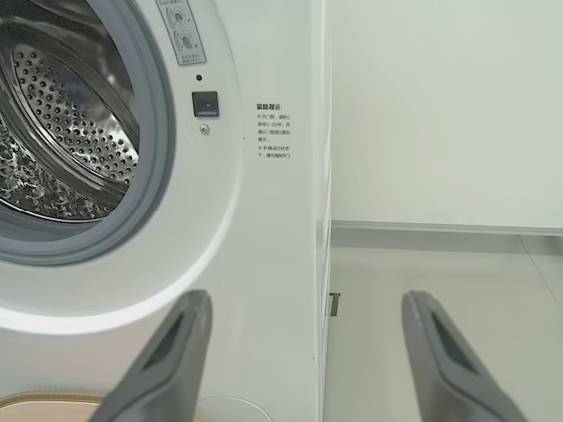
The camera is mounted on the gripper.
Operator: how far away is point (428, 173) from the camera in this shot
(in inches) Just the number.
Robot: 42.8
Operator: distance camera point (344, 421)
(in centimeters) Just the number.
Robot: 69.0
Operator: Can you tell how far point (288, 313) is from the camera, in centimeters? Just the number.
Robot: 50.2
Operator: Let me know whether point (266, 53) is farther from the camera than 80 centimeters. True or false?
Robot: false
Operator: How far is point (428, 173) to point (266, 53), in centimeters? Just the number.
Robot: 75.1
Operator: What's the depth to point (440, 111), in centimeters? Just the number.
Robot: 104.1
